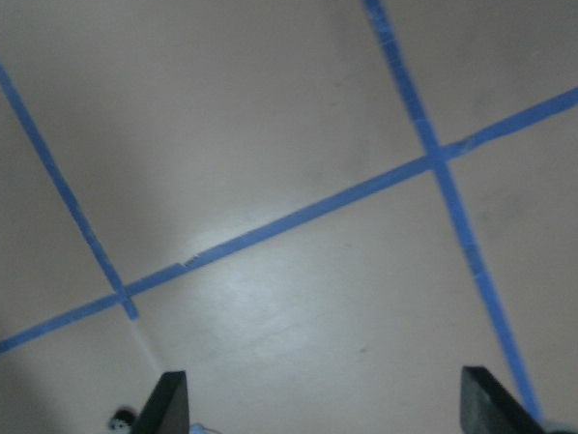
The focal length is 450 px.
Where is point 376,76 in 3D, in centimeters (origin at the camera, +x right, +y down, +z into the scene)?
(5.4, -8.6, 27.4)

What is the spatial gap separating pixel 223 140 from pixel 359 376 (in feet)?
0.646

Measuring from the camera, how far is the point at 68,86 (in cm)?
30.6

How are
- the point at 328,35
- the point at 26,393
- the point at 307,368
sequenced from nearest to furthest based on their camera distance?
the point at 328,35 < the point at 307,368 < the point at 26,393

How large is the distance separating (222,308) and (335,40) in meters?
0.202

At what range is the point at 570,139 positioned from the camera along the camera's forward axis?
0.875 feet

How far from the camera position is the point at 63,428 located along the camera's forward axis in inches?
15.25

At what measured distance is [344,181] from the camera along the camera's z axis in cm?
29.4

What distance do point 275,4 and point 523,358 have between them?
0.940 feet

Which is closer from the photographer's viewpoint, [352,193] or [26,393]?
[352,193]

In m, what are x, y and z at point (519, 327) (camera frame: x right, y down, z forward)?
(0.157, 0.075, 0.303)

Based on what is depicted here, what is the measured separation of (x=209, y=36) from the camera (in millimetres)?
283

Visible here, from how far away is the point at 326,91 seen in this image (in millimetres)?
281

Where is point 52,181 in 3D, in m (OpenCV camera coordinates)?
(-0.172, -0.026, 0.326)

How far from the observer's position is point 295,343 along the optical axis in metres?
0.332

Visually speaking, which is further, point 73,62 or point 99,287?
point 99,287

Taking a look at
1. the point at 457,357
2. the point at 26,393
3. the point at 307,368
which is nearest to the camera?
the point at 457,357

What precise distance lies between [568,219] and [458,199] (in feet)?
0.226

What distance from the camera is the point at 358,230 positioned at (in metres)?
0.302

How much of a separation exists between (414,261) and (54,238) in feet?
0.869

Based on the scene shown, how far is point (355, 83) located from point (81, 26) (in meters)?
0.183

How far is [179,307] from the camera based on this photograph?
1.109ft

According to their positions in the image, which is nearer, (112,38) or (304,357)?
(112,38)
